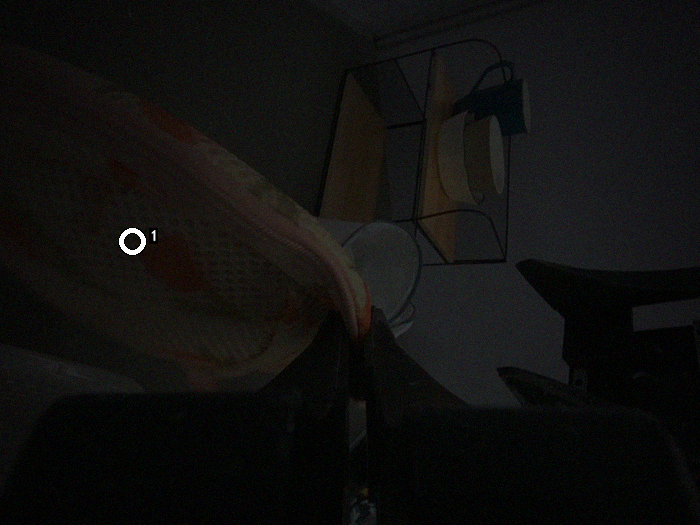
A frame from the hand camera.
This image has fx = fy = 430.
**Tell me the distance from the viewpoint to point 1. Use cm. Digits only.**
13.4

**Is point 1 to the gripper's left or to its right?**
left

